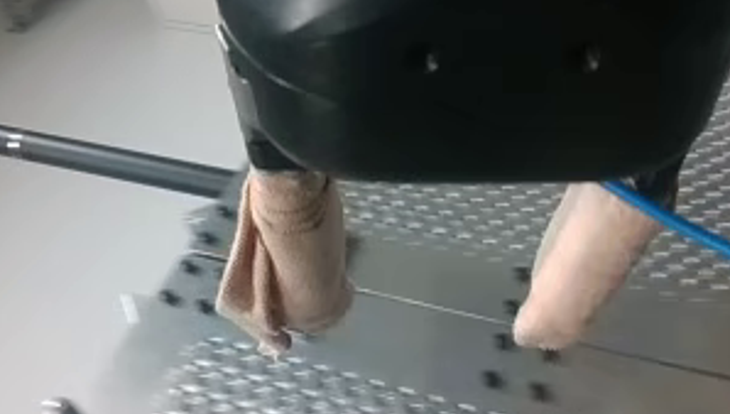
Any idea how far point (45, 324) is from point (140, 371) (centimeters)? 108.7 cm.
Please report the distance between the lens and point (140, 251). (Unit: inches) 62.7 in.
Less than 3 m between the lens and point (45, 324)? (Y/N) Y.
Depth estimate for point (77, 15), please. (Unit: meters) 2.189 m.
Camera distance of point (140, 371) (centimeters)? 50.6 cm.
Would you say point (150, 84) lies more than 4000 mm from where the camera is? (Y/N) N.
